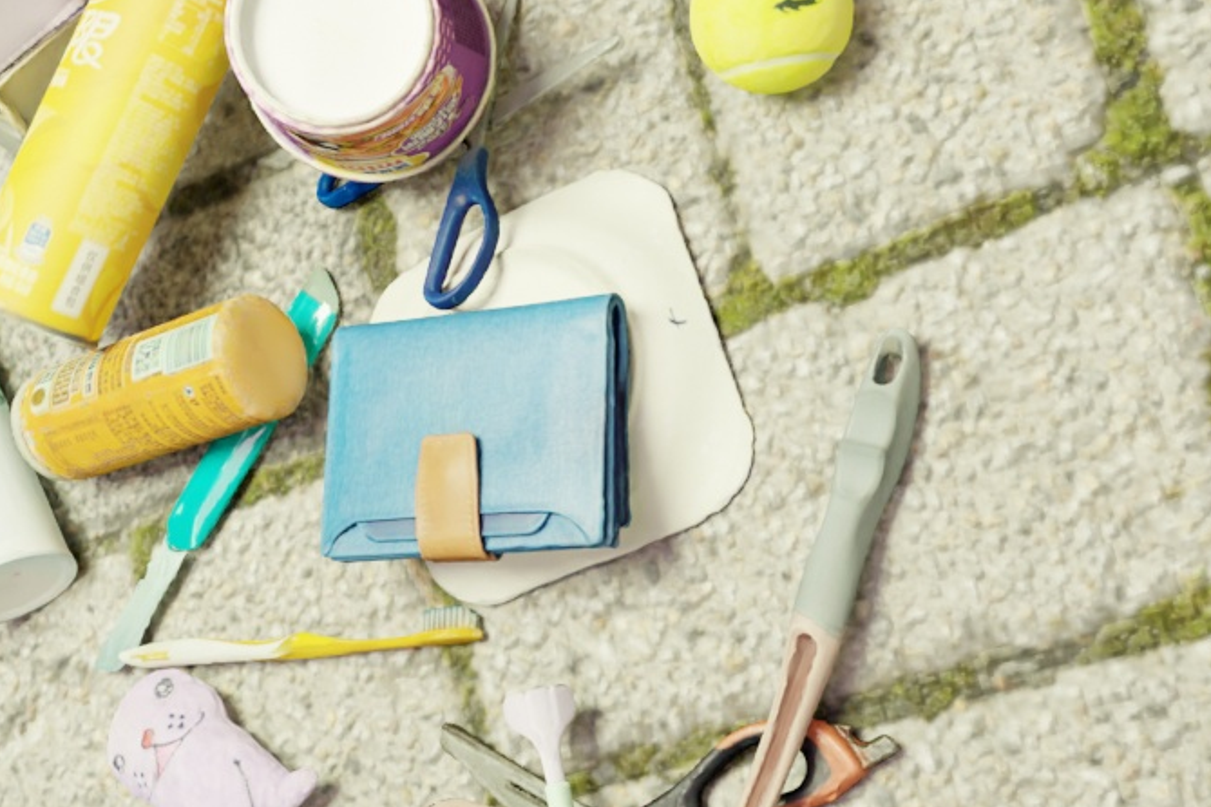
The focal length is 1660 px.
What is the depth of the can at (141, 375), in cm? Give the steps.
Opposite edges: (14, 438), (303, 343)
Actual size across the line of sight: about 14.2 cm
Size in the image = sqrt((303 - 14)^2 + (438 - 343)^2) = 304 px
Distance from the camera = focal length * actual size / size in the image = 1660 * 14.2 / 304 = 77.5 cm
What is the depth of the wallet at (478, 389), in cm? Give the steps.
Opposite edges: (328, 426), (627, 426)
Actual size across the line of sight: about 12.2 cm
Size in the image = 627 - 328 = 299 px
Distance from the camera = focal length * actual size / size in the image = 1660 * 12.2 / 299 = 67.7 cm
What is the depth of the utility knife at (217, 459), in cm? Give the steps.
Opposite edges: (333, 279), (106, 670)
Actual size across the line of sight: about 21.4 cm
Size in the image = sqrt((333 - 106)^2 + (670 - 279)^2) = 452 px
Distance from the camera = focal length * actual size / size in the image = 1660 * 21.4 / 452 = 78.6 cm
